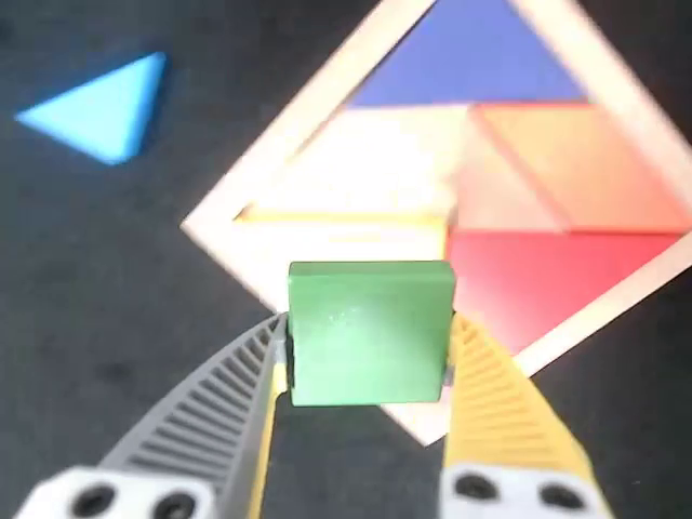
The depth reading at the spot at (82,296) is 7.0 inches.
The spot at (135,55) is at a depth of 5.8 inches.
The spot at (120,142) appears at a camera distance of 6.1 inches.
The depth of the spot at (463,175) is 5.9 inches.
